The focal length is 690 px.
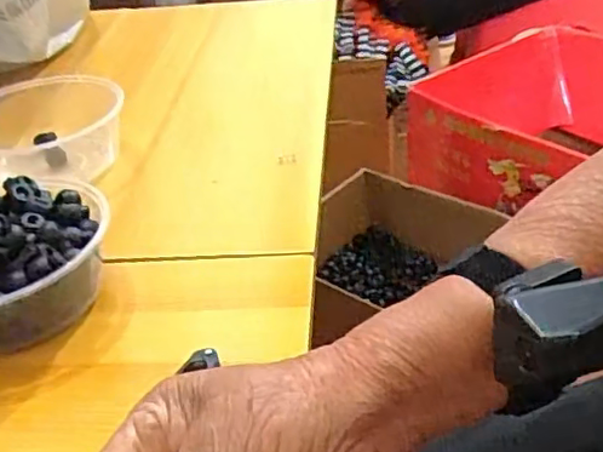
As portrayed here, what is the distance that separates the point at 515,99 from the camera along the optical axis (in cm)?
119.3

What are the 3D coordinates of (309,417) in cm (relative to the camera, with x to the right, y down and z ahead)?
(0.3, 6.8, 24.4)

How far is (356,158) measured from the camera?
136.7 centimetres

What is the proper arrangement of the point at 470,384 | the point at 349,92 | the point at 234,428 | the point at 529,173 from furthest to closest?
the point at 349,92, the point at 529,173, the point at 470,384, the point at 234,428

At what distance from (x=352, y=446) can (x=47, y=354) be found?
0.24 m

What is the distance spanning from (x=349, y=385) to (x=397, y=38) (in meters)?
1.18

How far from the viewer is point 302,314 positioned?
0.43m

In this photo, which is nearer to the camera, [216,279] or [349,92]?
[216,279]

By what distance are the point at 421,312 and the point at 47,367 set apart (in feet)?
0.82

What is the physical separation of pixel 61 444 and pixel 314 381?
0.606 ft

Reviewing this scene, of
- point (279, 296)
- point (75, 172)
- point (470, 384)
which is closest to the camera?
point (470, 384)

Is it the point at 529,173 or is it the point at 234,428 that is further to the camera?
the point at 529,173

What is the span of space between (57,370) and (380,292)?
0.65m

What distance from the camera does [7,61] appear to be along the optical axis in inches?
29.89

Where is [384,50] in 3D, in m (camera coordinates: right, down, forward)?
(0.158, -0.331, 1.328)

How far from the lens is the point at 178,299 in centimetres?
46.1

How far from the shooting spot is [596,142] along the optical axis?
1216mm

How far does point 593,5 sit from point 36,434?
174.2 centimetres

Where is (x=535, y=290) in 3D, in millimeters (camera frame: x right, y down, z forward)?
(86, 24, 250)

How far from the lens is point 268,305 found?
0.44 meters

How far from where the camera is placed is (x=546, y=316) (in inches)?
9.23

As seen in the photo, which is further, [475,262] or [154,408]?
[475,262]

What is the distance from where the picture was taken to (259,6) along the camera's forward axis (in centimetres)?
93.4
